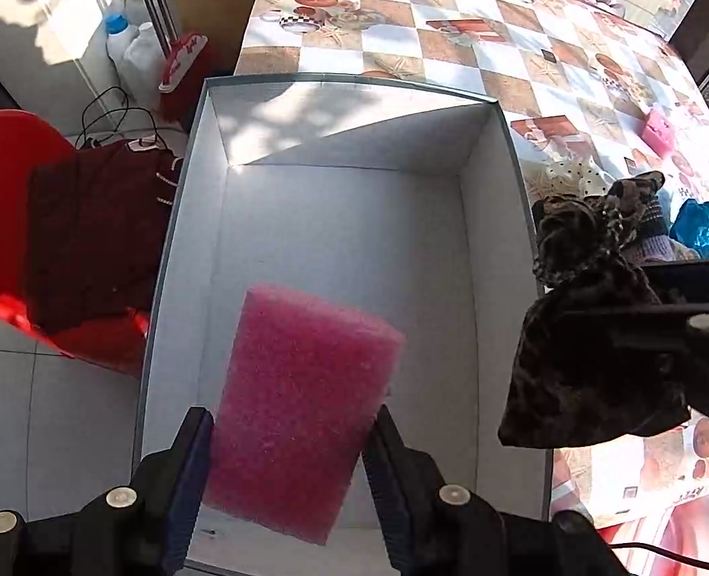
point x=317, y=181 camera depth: 328mm.
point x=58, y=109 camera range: 860mm.
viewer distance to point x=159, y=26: 716mm.
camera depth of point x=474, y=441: 271mm.
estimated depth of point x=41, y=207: 516mm.
